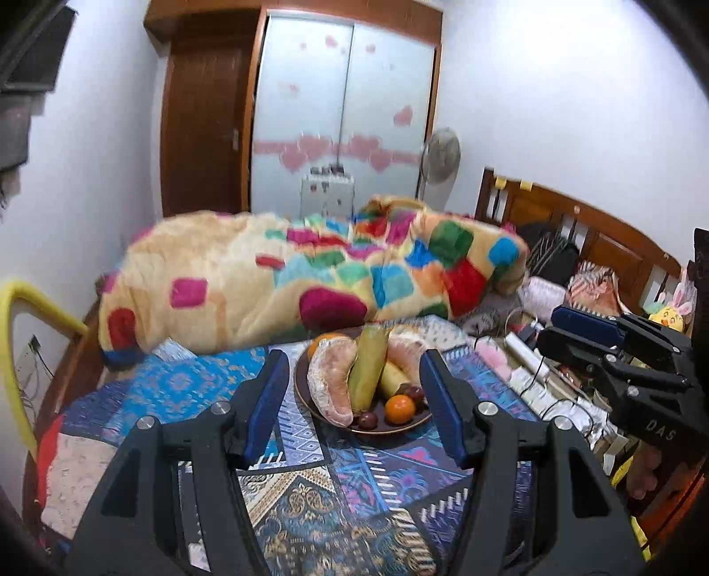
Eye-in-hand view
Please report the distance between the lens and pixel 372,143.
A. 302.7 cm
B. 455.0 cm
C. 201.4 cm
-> C.
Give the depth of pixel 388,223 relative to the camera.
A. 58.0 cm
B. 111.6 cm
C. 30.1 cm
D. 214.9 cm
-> B.
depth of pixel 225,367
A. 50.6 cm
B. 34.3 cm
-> B.
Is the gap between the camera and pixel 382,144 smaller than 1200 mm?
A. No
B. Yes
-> A.
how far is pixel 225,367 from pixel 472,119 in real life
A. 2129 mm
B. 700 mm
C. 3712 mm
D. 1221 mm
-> A.
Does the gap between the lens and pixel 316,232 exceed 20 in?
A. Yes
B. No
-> A.
